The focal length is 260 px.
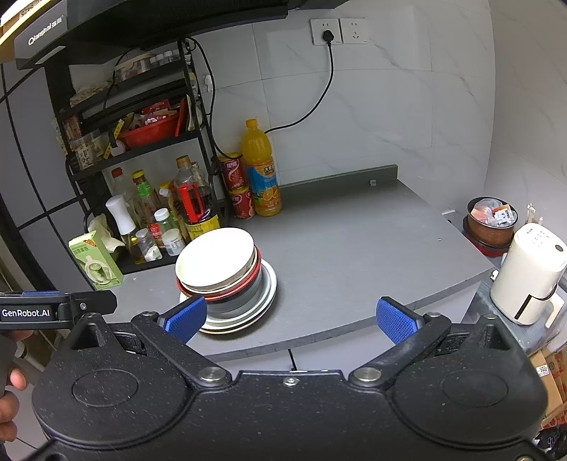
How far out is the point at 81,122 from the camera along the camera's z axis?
1.800 ft

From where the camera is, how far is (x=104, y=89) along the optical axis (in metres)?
0.45

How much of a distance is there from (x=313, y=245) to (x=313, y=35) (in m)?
0.55

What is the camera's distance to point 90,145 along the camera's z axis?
1.734ft

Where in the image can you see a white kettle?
[529,273]

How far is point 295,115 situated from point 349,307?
51.2 cm

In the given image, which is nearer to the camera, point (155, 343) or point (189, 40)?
point (155, 343)

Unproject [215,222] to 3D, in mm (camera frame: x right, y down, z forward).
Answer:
(-179, -28, 620)

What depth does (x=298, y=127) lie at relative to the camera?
69.8cm

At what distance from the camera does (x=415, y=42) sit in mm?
580

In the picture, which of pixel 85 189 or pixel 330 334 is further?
pixel 85 189

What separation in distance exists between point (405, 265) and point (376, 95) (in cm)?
49.1

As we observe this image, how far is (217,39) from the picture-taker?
1.698ft

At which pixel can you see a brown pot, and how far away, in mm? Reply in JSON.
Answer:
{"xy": [490, 223], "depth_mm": 734}

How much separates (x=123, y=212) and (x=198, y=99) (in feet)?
1.12

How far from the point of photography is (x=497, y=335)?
68 millimetres

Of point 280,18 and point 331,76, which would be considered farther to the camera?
point 331,76

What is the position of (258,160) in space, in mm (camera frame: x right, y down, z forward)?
(-81, -186, 649)

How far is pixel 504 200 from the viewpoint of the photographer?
0.84 m
